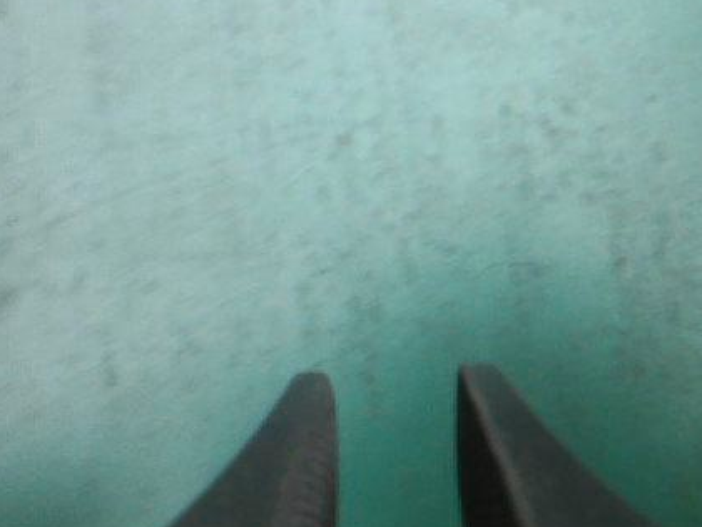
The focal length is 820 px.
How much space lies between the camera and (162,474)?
0.783ft

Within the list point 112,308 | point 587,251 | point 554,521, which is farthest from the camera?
point 587,251

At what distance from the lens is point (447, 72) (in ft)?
1.052

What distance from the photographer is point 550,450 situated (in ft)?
0.301

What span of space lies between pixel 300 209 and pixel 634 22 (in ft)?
0.659

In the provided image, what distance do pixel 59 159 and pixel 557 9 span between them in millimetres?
225

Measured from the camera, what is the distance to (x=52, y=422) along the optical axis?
22.9cm

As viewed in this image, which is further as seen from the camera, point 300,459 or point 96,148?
point 96,148

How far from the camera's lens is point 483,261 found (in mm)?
305

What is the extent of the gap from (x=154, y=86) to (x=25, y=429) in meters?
0.111

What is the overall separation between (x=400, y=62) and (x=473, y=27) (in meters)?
0.044

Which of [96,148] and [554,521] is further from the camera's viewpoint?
[96,148]

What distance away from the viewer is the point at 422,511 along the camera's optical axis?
0.879 ft

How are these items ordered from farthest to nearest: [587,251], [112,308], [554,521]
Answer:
1. [587,251]
2. [112,308]
3. [554,521]

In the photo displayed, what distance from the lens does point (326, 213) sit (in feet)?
0.924

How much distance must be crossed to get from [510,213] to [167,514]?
16.3 cm

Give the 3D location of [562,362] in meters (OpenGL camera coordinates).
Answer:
(0.079, -0.037, -0.308)

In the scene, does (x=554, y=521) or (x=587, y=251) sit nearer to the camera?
(x=554, y=521)

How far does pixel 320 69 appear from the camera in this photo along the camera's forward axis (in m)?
0.295

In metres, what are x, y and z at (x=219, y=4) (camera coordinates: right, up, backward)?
(-0.045, 0.090, -0.285)

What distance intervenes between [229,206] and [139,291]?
4.1 centimetres

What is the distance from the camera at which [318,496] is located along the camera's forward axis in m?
0.085

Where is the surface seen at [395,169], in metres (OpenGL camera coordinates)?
(0.016, 0.034, -0.298)
